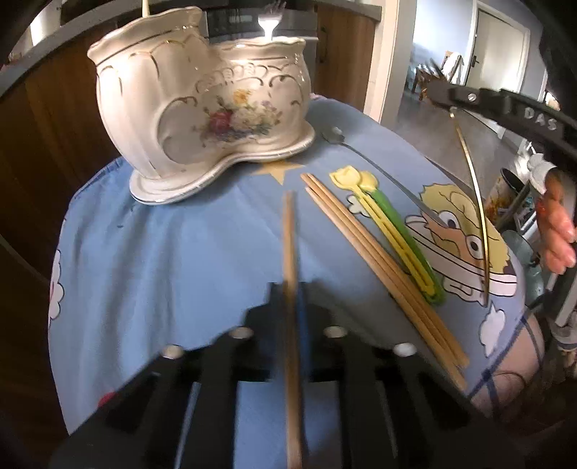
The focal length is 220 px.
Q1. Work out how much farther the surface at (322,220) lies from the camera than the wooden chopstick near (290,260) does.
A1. 0.022 metres

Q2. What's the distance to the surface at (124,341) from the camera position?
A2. 0.102 metres

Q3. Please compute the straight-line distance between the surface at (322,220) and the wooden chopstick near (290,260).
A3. 0.042 metres

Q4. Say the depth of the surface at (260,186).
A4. 0.186 metres

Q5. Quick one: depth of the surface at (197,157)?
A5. 0.149 metres

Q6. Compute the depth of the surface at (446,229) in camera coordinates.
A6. 0.159 metres

